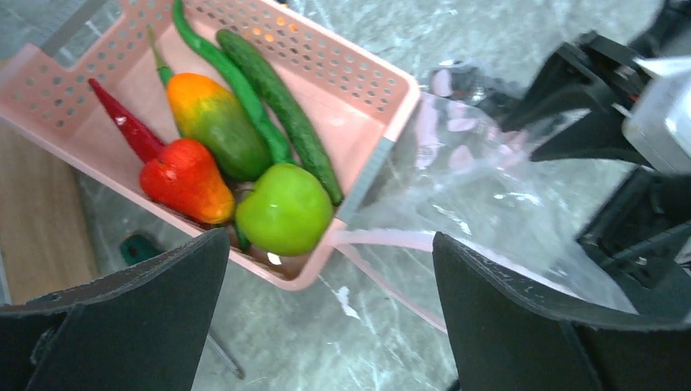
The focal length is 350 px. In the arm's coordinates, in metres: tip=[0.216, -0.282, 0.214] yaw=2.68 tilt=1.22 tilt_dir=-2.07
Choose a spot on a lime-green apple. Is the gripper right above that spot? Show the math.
Lime-green apple: at (283, 213)
Spot straight below the gripper: (317, 271)
Offset right in the image: about -0.028 m
Offset up in the image: about 0.044 m
Image right, in the arm's axes = (cos(yaw), sin(yaw)) = (cos(2.68), sin(2.68)) = (-0.895, 0.445)
Image up, in the arm's axes = (-sin(yaw), cos(yaw)) = (-0.445, -0.895)
Move = offset right * image right + offset up * image up = -0.028 * (-0.895, 0.445) + 0.044 * (-0.445, -0.895) = (0.005, -0.052) m
Goal = tip + move = (0.216, -0.282) + (0.005, -0.052) = (0.221, -0.334) m
Length of the move = sqrt(0.005^2 + (-0.052)^2) = 0.052 m
Lined up (within 0.02 m)? 0.052 >= 0.02, so no
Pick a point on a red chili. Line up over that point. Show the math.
Red chili: at (145, 142)
Spot straight below the gripper: (317, 271)
Offset right in the image: about -0.163 m
Offset up in the image: about 0.119 m
Image right, in the arm's axes = (cos(yaw), sin(yaw)) = (cos(2.68), sin(2.68)) = (-0.895, 0.445)
Image up, in the arm's axes = (-sin(yaw), cos(yaw)) = (-0.445, -0.895)
Move = offset right * image right + offset up * image up = -0.163 * (-0.895, 0.445) + 0.119 * (-0.445, -0.895) = (0.093, -0.179) m
Goal = tip + move = (0.216, -0.282) + (0.093, -0.179) = (0.309, -0.461) m
Length of the move = sqrt(0.093^2 + (-0.179)^2) = 0.202 m
Lined up to begin with (within 0.02 m)? 0.202 >= 0.02, so no
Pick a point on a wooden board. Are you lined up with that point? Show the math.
Wooden board: at (49, 262)
Spot straight below the gripper: (317, 271)
Offset right in the image: about -0.233 m
Offset up in the image: about 0.009 m
Image right, in the arm's axes = (cos(yaw), sin(yaw)) = (cos(2.68), sin(2.68)) = (-0.895, 0.445)
Image up, in the arm's axes = (-sin(yaw), cos(yaw)) = (-0.445, -0.895)
Move = offset right * image right + offset up * image up = -0.233 * (-0.895, 0.445) + 0.009 * (-0.445, -0.895) = (0.205, -0.112) m
Goal = tip + move = (0.216, -0.282) + (0.205, -0.112) = (0.421, -0.394) m
Length of the move = sqrt(0.205^2 + (-0.112)^2) = 0.234 m
Lined up (within 0.02 m)? 0.234 >= 0.02, so no
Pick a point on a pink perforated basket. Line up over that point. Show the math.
Pink perforated basket: at (356, 94)
Spot straight below the gripper: (317, 271)
Offset right in the image: about 0.035 m
Offset up in the image: about 0.188 m
Image right, in the arm's axes = (cos(yaw), sin(yaw)) = (cos(2.68), sin(2.68)) = (-0.895, 0.445)
Image up, in the arm's axes = (-sin(yaw), cos(yaw)) = (-0.445, -0.895)
Move = offset right * image right + offset up * image up = 0.035 * (-0.895, 0.445) + 0.188 * (-0.445, -0.895) = (-0.115, -0.153) m
Goal = tip + move = (0.216, -0.282) + (-0.115, -0.153) = (0.101, -0.435) m
Length of the move = sqrt((-0.115)^2 + (-0.153)^2) = 0.191 m
Lined up to begin with (within 0.02 m)? 0.191 >= 0.02, so no
